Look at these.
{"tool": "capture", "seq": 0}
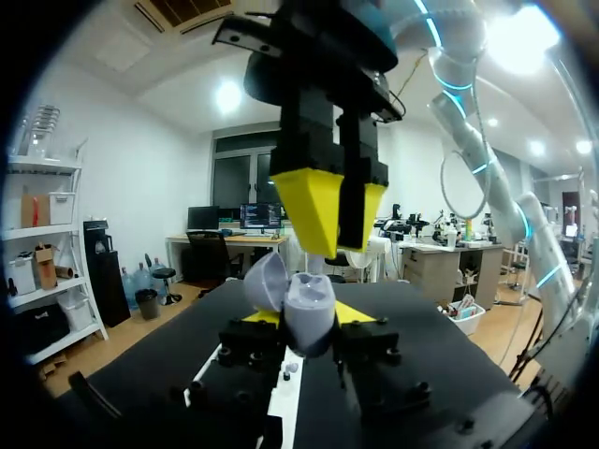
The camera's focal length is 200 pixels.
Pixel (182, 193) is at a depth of 2.56 m.
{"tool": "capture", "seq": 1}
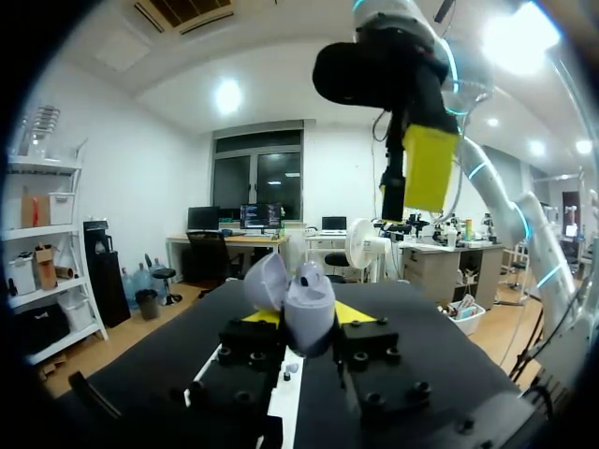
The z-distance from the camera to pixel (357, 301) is 0.53 m.
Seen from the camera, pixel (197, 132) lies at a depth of 2.70 m.
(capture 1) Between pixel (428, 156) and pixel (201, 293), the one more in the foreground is pixel (428, 156).
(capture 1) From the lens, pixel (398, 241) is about 1.69 m away.
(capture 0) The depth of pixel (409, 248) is 1.51 m.
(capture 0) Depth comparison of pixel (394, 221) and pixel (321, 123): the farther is pixel (394, 221).
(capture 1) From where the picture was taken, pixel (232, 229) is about 2.74 m away.
